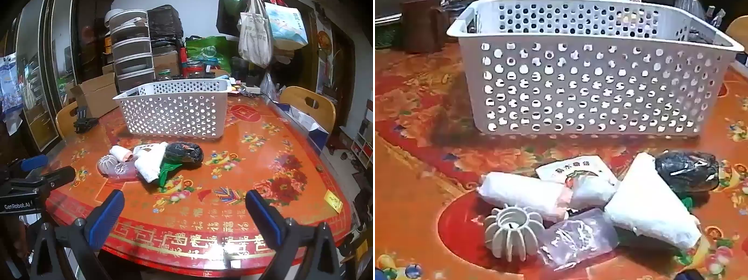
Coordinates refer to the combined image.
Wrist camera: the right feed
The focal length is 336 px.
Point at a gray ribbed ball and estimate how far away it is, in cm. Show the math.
Location: (512, 232)
Endpoints: (514, 206), (514, 260)
Size in the image = 260 − 206 = 54 px
True size ≈ 3.9 cm
Depth = focal length × true size / size in the image = 336 × 3.9 / 54 = 24.3 cm
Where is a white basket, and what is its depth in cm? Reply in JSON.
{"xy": [593, 83], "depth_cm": 30.8}
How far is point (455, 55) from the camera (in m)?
0.596
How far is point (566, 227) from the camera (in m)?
0.238
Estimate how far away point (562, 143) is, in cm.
36.6
